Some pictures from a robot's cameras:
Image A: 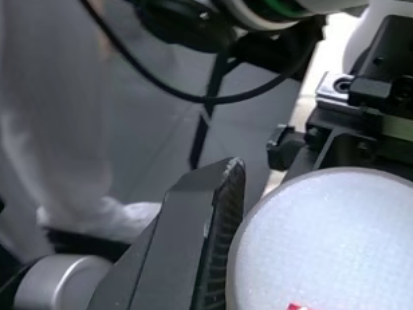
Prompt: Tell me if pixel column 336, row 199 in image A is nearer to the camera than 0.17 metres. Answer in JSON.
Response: {"estimate": true}

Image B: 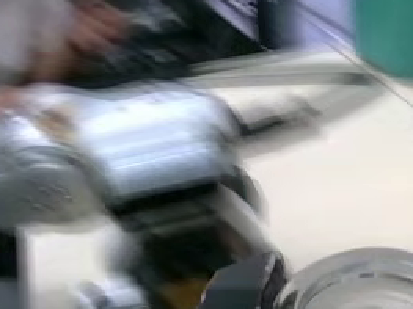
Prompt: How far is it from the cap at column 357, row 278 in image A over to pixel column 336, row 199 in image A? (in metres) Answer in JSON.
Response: {"estimate_m": 0.015}

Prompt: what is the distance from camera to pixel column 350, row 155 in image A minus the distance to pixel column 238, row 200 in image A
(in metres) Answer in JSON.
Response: {"estimate_m": 0.043}

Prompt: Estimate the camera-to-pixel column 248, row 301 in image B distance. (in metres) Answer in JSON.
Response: {"estimate_m": 0.077}

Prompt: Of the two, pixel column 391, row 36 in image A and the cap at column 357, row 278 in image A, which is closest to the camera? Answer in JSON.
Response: {"estimate": "cap at column 357, row 278 in image A"}

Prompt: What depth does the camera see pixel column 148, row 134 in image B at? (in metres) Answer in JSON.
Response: {"estimate_m": 0.267}

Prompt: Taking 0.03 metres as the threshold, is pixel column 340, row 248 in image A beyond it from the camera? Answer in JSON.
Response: {"estimate": true}

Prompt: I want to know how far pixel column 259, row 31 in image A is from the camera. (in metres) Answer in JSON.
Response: {"estimate_m": 0.305}

